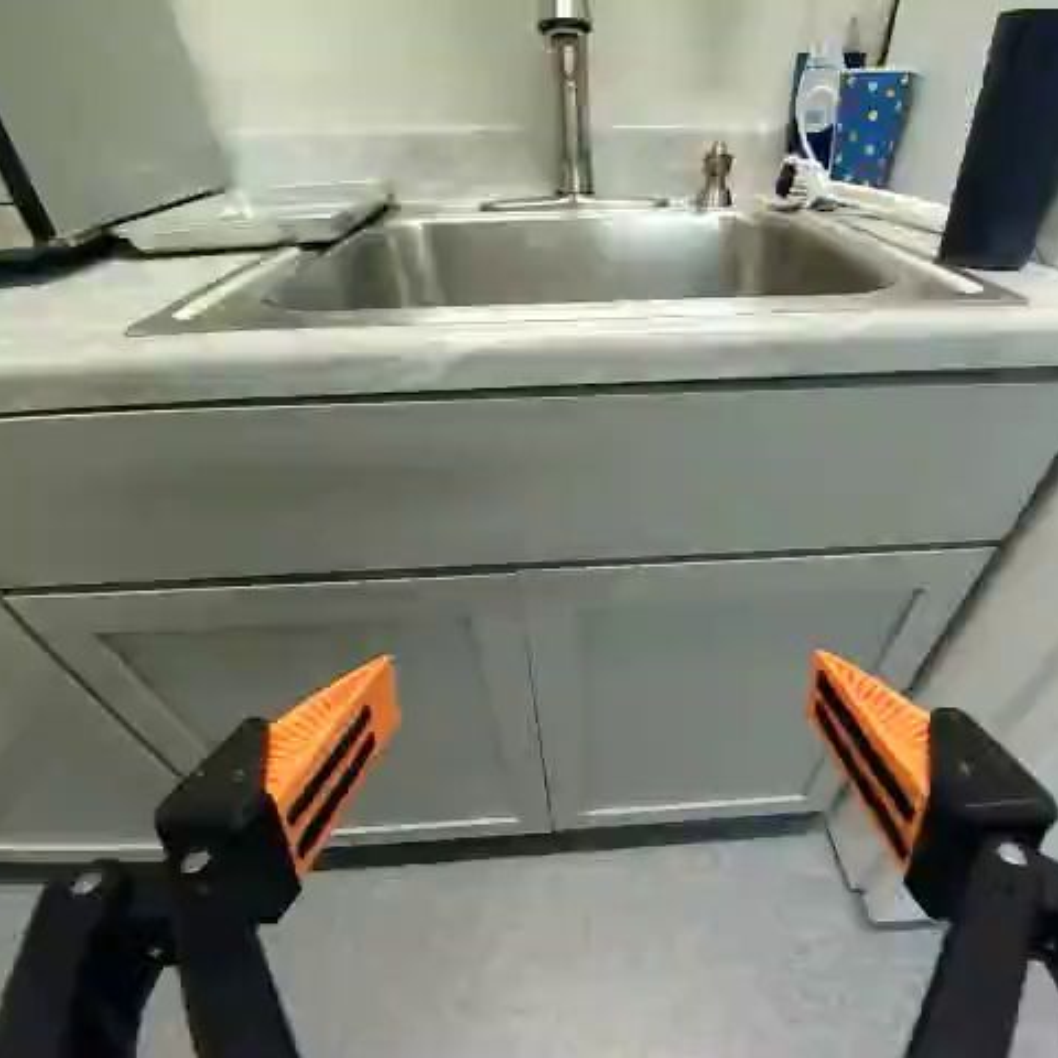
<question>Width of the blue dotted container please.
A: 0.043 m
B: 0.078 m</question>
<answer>B: 0.078 m</answer>
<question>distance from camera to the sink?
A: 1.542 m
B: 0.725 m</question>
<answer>B: 0.725 m</answer>
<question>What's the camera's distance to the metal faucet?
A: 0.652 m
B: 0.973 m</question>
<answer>A: 0.652 m</answer>
